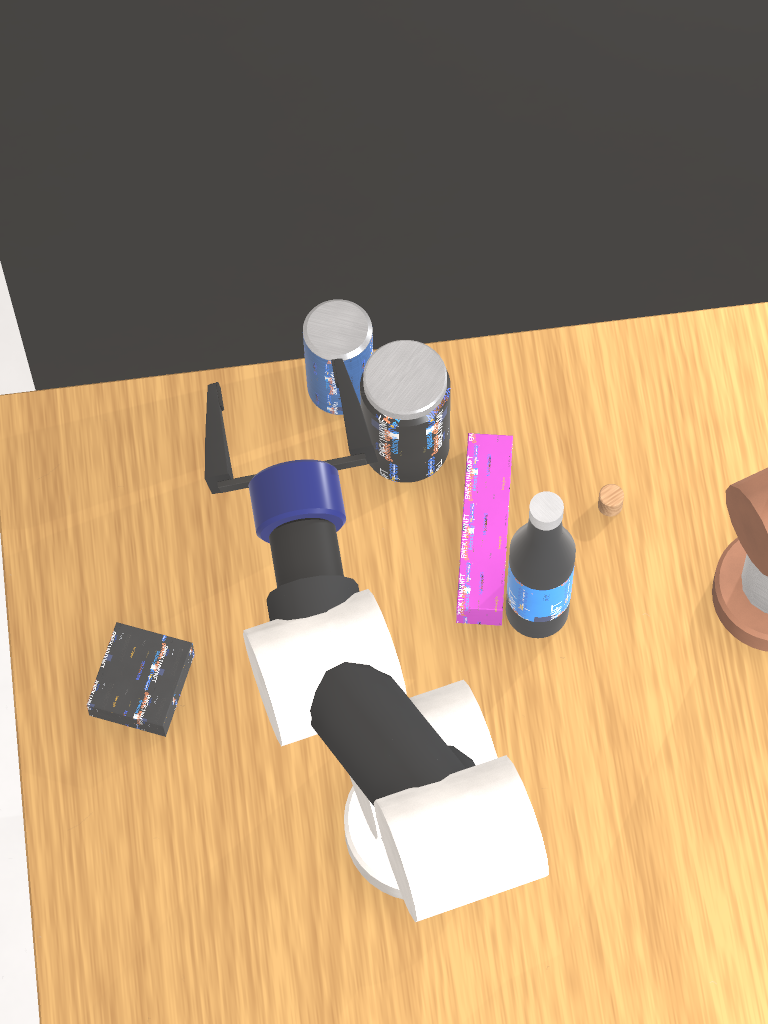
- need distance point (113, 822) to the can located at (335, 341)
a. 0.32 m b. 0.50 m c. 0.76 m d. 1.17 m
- b.
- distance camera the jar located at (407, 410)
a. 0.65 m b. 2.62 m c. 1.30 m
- b.
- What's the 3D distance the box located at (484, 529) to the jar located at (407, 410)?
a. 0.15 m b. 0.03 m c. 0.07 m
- a.
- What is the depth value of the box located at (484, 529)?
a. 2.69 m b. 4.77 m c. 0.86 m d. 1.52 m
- a.
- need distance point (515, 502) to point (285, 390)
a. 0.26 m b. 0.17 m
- a.
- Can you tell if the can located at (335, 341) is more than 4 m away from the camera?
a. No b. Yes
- a.
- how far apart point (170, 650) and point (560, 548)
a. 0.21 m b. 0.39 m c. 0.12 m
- b.
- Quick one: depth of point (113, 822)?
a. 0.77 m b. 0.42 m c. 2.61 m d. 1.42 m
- c.
